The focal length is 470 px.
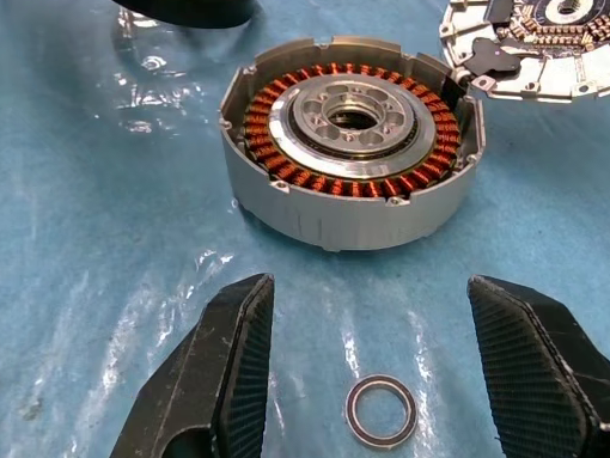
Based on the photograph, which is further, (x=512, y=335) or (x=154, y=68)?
(x=154, y=68)

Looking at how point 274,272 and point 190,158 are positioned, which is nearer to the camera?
point 274,272

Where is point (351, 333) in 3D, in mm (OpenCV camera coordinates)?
(15, 34, 150)

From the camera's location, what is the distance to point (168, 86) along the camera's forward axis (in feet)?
0.758

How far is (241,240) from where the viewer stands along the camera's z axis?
6.81 inches

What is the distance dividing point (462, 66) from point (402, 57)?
0.026 meters

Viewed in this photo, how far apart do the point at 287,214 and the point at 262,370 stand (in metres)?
0.069

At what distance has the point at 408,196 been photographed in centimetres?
15.0

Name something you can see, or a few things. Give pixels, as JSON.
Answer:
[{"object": "small metal ring", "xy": [380, 410]}]

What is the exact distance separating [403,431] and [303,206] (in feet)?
0.231

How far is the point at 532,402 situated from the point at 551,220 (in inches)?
4.95

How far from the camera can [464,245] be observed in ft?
0.565

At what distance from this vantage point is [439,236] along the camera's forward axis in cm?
17.5

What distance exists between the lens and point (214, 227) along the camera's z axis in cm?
17.7

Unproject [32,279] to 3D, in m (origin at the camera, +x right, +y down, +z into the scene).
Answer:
(-0.093, 0.017, 0.162)

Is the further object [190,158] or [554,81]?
[190,158]

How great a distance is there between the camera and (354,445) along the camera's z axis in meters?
0.129

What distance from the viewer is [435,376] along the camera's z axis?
0.140 metres
